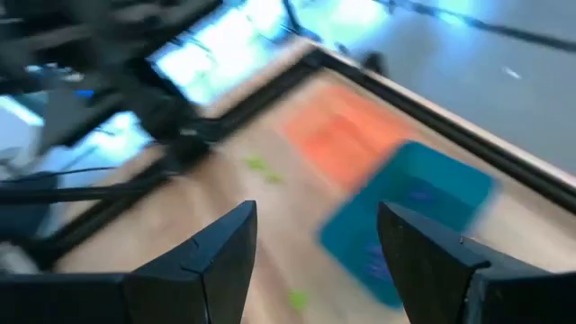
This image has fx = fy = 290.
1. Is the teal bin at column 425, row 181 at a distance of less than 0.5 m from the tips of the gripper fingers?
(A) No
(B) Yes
(B) Yes
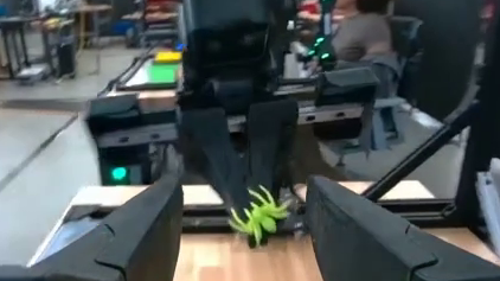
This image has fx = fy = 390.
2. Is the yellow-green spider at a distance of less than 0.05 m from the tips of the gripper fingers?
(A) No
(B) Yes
(A) No
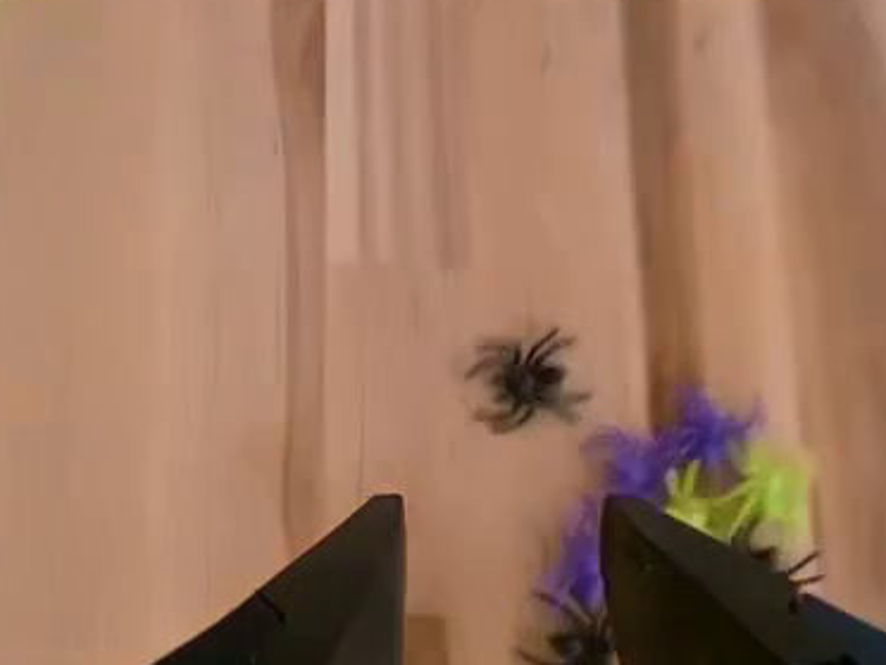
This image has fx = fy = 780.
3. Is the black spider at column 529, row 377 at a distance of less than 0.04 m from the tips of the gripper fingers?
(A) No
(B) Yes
(A) No
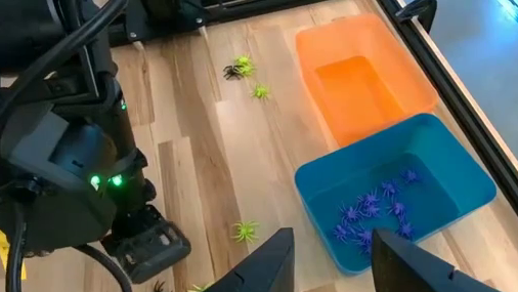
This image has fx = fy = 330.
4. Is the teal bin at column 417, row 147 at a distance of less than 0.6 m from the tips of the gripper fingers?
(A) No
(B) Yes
(B) Yes
